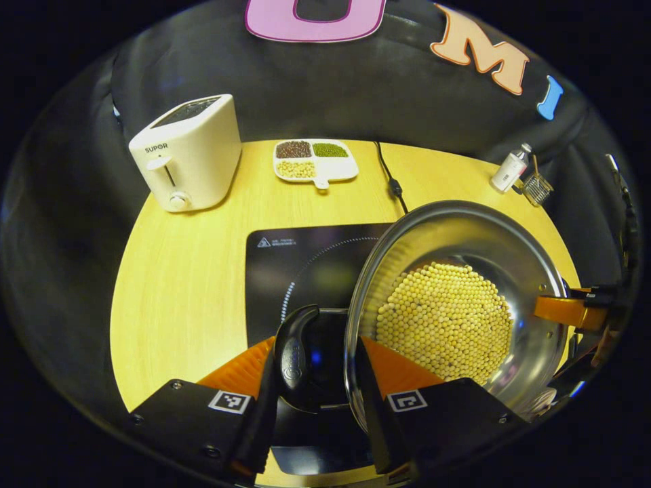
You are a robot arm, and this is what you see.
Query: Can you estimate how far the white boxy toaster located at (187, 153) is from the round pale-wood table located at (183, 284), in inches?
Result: approx. 7.3 inches
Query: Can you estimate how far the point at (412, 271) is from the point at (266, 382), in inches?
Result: approx. 7.0 inches
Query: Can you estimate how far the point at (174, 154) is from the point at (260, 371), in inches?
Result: approx. 10.5 inches
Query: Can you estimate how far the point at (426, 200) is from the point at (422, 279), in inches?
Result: approx. 8.9 inches
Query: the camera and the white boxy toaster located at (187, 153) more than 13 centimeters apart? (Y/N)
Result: Y
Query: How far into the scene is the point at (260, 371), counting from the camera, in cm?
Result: approx. 9.1 centimeters
